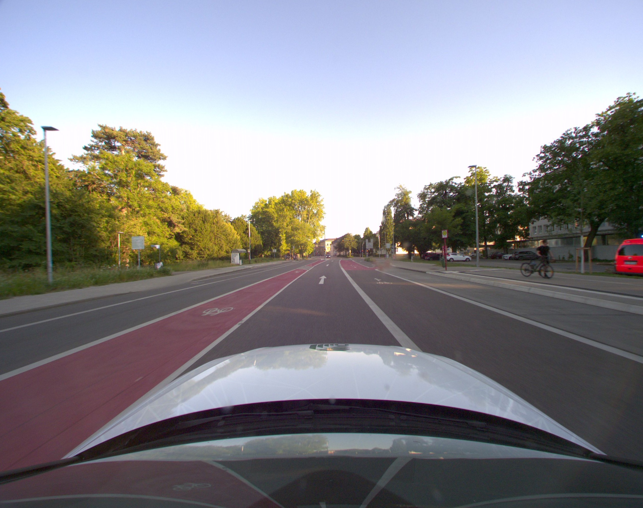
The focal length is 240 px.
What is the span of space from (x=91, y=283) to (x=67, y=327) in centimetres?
1205

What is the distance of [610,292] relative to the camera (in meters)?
7.38

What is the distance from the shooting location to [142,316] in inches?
254

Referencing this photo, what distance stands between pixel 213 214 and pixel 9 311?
7007cm

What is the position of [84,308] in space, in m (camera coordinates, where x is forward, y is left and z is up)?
(8.04, 8.08, -1.86)

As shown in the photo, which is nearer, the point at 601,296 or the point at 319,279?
the point at 601,296

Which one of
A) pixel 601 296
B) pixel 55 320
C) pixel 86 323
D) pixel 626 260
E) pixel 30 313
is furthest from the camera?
pixel 626 260

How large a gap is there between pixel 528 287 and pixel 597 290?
70.9 inches

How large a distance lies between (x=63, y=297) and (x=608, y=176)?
4493 cm

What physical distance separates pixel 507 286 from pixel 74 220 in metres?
34.8

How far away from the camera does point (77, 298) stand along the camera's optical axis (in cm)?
1013

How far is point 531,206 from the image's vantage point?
32711mm

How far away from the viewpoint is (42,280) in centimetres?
1247

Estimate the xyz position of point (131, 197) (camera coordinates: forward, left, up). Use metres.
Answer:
(32.17, 25.95, 7.28)

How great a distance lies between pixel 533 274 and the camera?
12.7 meters

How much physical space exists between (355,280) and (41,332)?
11.3 meters

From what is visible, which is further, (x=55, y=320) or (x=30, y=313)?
(x=30, y=313)

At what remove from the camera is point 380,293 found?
8933mm

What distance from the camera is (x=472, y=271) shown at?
16.0m

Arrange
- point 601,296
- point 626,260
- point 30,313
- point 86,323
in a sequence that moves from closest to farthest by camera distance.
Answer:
point 86,323 → point 601,296 → point 30,313 → point 626,260

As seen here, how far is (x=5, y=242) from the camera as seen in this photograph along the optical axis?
20.3 meters

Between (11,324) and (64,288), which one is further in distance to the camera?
(64,288)

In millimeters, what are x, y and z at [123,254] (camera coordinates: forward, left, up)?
(29982, 25180, -267)
